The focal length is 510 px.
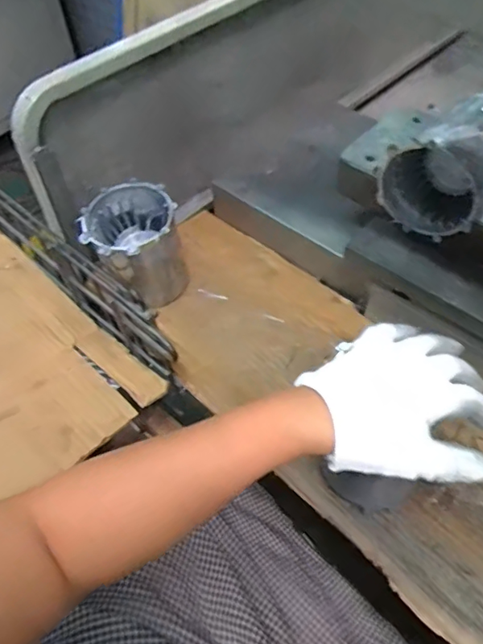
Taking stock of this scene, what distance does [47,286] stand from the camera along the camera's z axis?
611mm

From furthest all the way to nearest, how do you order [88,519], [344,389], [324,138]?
1. [324,138]
2. [344,389]
3. [88,519]

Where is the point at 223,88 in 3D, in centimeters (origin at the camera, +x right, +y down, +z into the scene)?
(-2.4, -30.3, 66.2)

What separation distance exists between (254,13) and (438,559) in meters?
0.63

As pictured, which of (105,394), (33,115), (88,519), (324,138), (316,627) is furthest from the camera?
(324,138)

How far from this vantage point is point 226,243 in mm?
665

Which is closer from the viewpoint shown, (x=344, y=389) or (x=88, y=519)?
(x=88, y=519)

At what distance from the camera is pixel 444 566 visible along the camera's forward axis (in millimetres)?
420

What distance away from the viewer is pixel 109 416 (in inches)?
20.34

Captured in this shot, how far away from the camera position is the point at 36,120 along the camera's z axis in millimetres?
485

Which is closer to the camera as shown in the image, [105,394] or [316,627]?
[105,394]

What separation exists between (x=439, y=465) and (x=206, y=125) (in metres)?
0.53

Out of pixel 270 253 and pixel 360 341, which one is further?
pixel 270 253

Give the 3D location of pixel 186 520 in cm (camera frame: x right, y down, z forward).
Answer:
(-3.7, 13.4, 34.4)

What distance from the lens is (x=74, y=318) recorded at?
1.957 ft

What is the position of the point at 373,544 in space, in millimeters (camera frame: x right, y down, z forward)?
(113, 190, 435)

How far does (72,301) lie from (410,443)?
437 millimetres

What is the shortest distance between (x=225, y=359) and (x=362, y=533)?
21.6 cm

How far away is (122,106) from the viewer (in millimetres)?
558

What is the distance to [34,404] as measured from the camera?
1.730ft

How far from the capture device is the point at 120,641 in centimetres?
49.0

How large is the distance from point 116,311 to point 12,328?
0.475 feet

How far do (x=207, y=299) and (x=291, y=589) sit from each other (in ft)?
1.26
